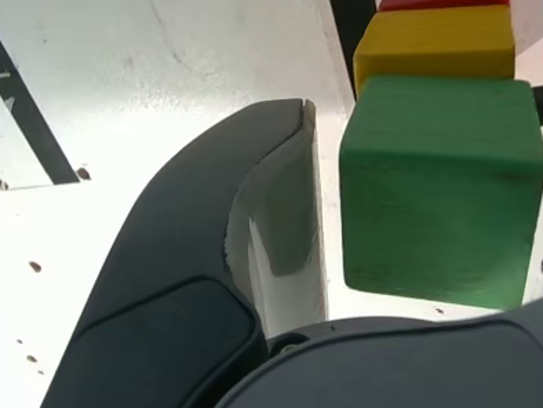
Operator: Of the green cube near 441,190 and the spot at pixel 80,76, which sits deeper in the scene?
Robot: the spot at pixel 80,76
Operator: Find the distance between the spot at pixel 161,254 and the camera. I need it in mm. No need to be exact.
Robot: 81 millimeters
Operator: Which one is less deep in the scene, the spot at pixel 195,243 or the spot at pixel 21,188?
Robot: the spot at pixel 195,243
